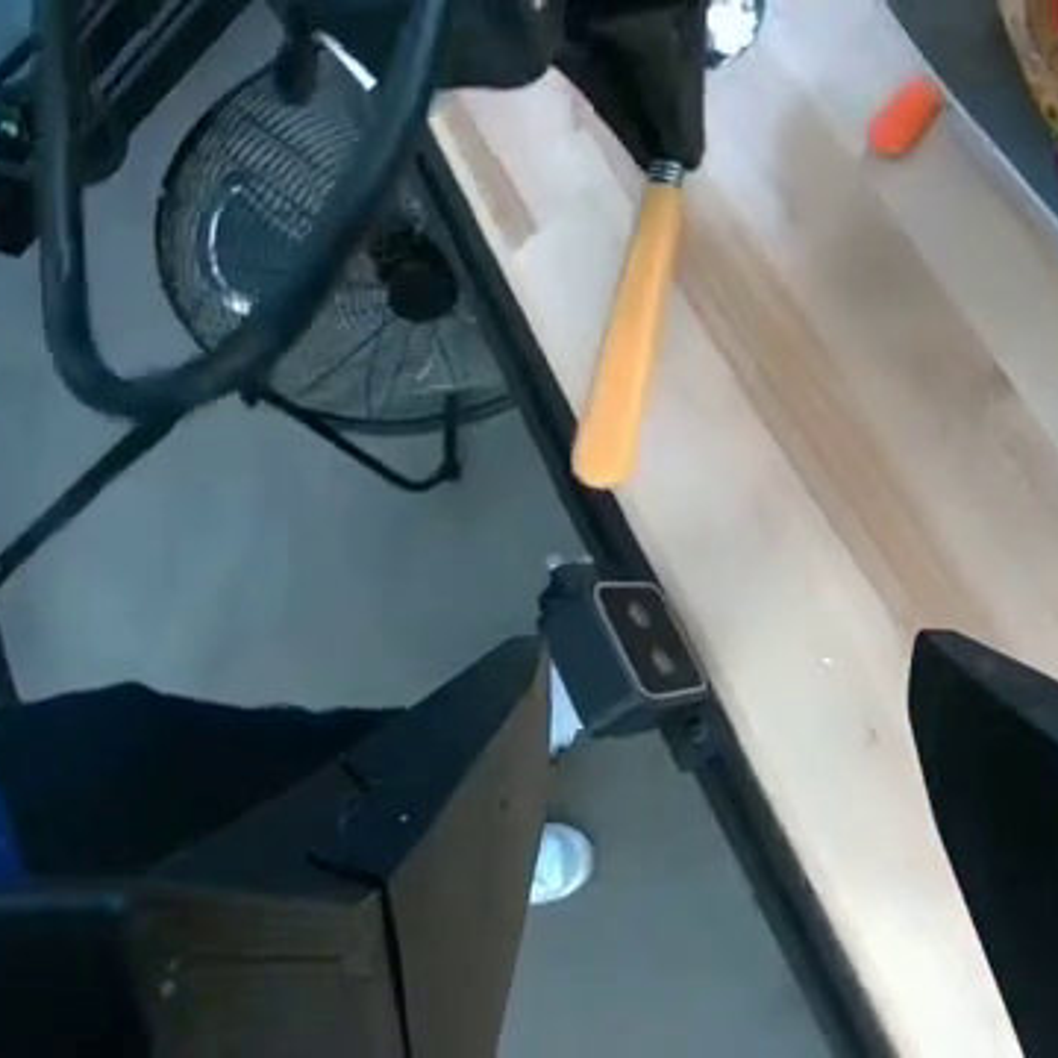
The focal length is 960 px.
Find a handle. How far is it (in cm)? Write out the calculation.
Position in the image: (627, 295)
Edges: (597, 489), (661, 182)
Span in the image = √((661 - 597)² + (489 - 182)²) = 314 px
Real span ≈ 9.8 cm
Distance = focal length · real span / span in the image = 960 · 9.8 / 314 = 30.0 cm
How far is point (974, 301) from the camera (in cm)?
31.8
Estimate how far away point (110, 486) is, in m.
1.84
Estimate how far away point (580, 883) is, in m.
1.26
